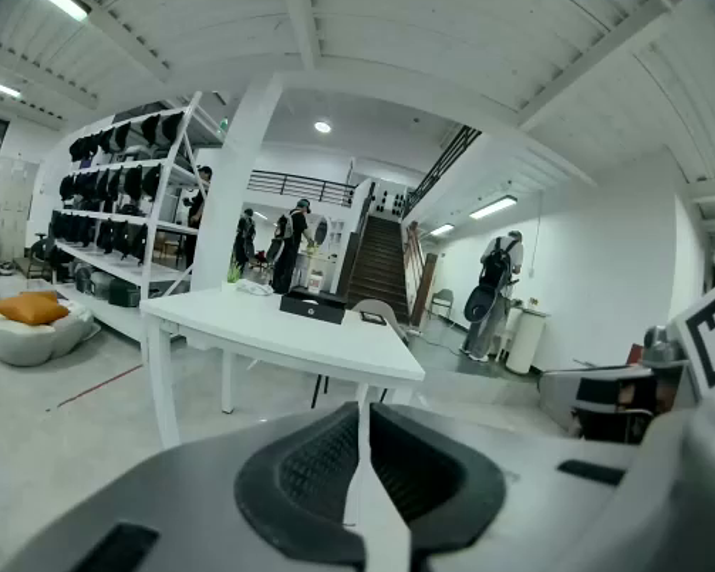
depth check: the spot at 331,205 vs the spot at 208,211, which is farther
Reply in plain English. Comparing the spot at 208,211 and the spot at 331,205, the more distant object is the spot at 331,205.
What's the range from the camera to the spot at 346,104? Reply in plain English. The range from the camera to the spot at 346,104 is 5.51 m.
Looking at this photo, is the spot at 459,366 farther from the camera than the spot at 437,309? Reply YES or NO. NO
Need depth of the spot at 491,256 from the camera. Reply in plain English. The spot at 491,256 has a depth from the camera of 2.21 m.
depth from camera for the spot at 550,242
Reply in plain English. Relative to the camera, the spot at 550,242 sits at a depth of 2.39 m.
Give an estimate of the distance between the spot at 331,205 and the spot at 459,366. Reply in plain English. Measured in 3D, the distance from the spot at 331,205 to the spot at 459,366 is 6.44 m.
